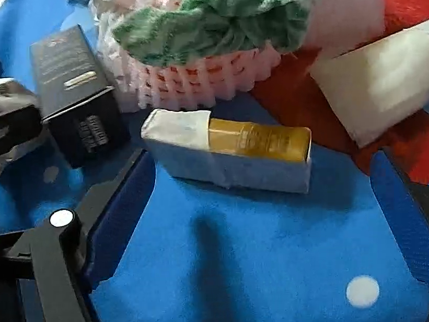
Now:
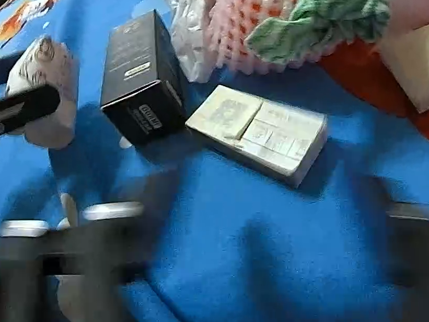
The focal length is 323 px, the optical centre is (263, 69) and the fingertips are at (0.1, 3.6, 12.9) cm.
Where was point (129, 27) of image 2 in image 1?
[54, 41]
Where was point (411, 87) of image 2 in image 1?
[349, 118]
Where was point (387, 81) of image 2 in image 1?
[323, 110]
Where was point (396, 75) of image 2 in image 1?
[332, 104]
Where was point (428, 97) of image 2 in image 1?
[369, 130]
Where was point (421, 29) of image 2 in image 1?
[364, 49]
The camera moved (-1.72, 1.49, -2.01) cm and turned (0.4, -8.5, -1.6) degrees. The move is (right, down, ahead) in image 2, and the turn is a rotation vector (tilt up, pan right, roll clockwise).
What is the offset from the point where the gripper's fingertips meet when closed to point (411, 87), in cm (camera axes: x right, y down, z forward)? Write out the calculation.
In image 1: (349, 118)
Lens distortion: significant, but it mostly cancels in the depth
Without the rotation = (349, 118) rotated by (-0.4, 8.5, 1.6) degrees = (401, 126)
Disparity in y = 126 - 87 = 39 px
Pixels from centre = 126 - 69 = 57 px
Depth = (focal length × move down - pixels from centre × move ahead) / disparity = (323 × 1.49 - 57 × (-2.01)) / 39 = (481.27 - (-114.57)) / 39 = 595.84 / 39 = 15.3 cm
Right of the camera ≈ 7.6 cm
Down from the camera ≈ 0.9 cm
Offset = (right, down, depth) - fingertips = (7.6, 0.9, 15.3) - (0.1, 3.6, 12.9) = (7.5, -2.7, 2.4) cm
Would closing now pinch that exact spot? no
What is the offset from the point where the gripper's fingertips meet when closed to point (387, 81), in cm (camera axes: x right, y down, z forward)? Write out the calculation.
In image 1: (323, 110)
Lens distortion: small
Without the rotation = (323, 110) rotated by (-0.4, 8.5, 1.6) degrees = (373, 116)
Disparity in y = 116 - 81 = 35 px
Pixels from centre = 116 - 69 = 47 px
Depth = (focal length × move down - pixels from centre × move ahead) / disparity = (323 × 1.49 - 47 × (-2.01)) / 35 = (481.27 - (-94.47)) / 35 = 575.74 / 35 = 16.4 cm
Right of the camera ≈ 6.7 cm
Down from the camera ≈ 0.7 cm
Offset = (right, down, depth) - fingertips = (6.7, 0.7, 16.4) - (0.1, 3.6, 12.9) = (6.6, -2.9, 3.5) cm
Would closing now pinch that exact spot? no
